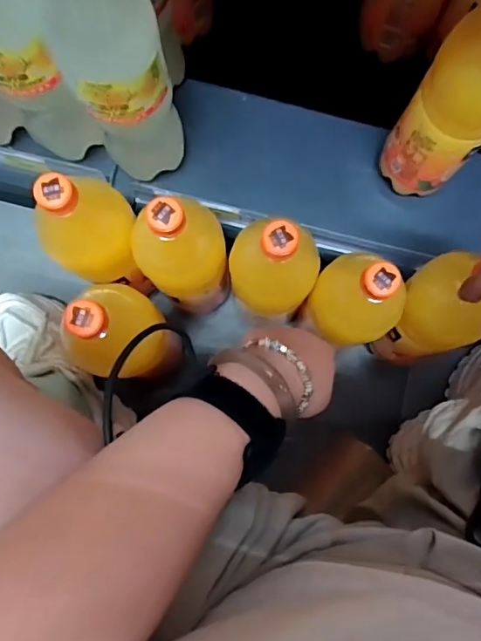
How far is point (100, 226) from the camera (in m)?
0.45
